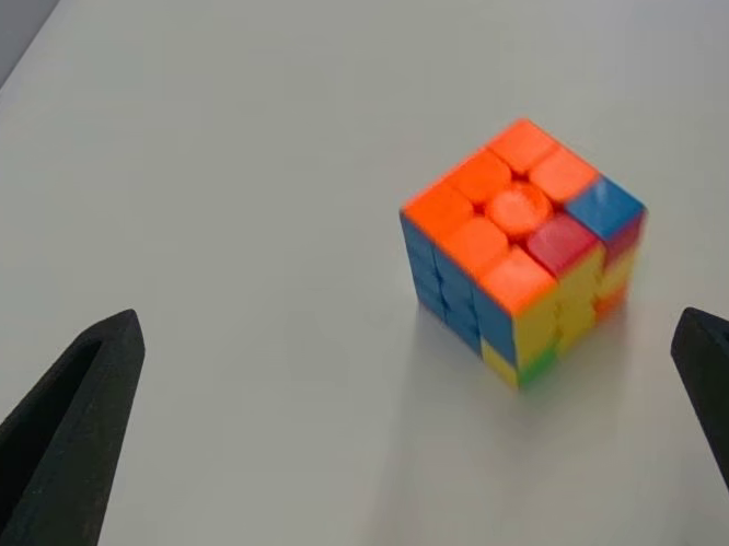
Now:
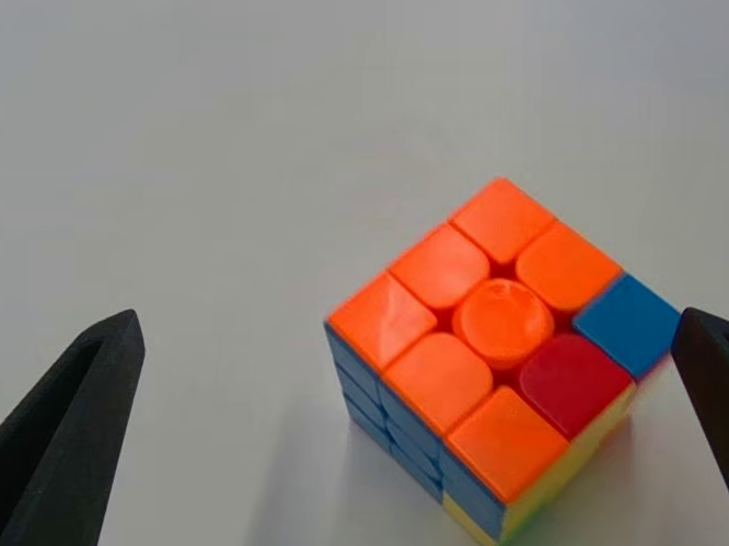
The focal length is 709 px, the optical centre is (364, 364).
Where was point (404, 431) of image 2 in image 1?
[453, 289]
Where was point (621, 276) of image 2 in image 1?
[599, 178]
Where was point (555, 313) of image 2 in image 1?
[553, 202]
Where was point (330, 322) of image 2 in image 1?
[403, 211]
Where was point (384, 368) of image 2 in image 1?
[438, 238]
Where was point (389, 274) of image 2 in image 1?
[445, 182]
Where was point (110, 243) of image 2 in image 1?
[246, 186]
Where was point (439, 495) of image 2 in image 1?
[477, 343]
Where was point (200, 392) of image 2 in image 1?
[311, 287]
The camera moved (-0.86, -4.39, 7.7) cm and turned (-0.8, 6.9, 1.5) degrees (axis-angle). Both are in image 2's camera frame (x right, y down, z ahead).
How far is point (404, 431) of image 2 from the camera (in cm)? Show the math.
Match in image 1: (453, 289)
Lens distortion: small
With the camera's turn undone = (453, 289) rotated by (0.8, -6.9, -1.5) degrees = (365, 278)
Disparity in y = 278 - 431 = -153 px
Pixels from centre = 278 - 364 = -86 px
Depth = (focal length × move down - pixels from centre × move ahead) / disparity = (709 × (-4.39) - (-86) × 7.7) / (-153) = (-3112.51 - (-662.2)) / (-153) = -2450.31 / (-153) = 16.0 cm
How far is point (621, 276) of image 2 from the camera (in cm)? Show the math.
Match in image 1: (599, 178)
Lens distortion: small
With the camera's turn undone = (599, 178) rotated by (0.8, -6.9, -1.5) degrees = (503, 169)
Disparity in x = 503 - 621 = -118 px
Pixels from centre = 503 - 364 = 139 px
Depth = (focal length × move right - pixels from centre × move ahead) / disparity = (709 × (-0.86) - 139 × 7.7) / (-118) = (-609.74 - 1070.3) / (-118) = -1680.04 / (-118) = 14.2 cm
